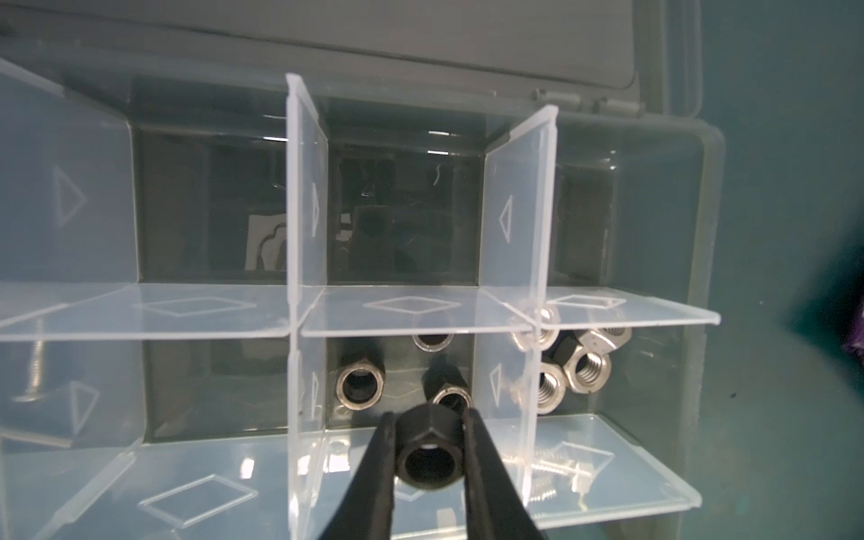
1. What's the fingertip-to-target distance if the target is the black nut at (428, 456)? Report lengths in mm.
about 5 millimeters
